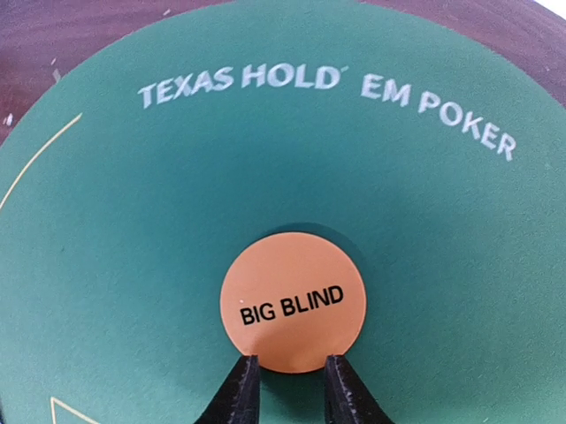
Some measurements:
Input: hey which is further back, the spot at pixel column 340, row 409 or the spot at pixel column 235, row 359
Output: the spot at pixel column 235, row 359
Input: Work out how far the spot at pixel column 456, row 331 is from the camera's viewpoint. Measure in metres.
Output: roughly 0.093 m
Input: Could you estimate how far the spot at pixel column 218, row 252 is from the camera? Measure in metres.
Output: roughly 0.104 m
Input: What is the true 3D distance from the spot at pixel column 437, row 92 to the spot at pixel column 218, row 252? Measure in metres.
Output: roughly 0.107 m
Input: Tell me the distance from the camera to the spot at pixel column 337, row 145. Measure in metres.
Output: roughly 0.106 m
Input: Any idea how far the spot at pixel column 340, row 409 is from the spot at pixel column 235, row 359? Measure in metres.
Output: roughly 0.044 m
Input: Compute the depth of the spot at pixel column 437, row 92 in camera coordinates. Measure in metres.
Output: roughly 0.107 m
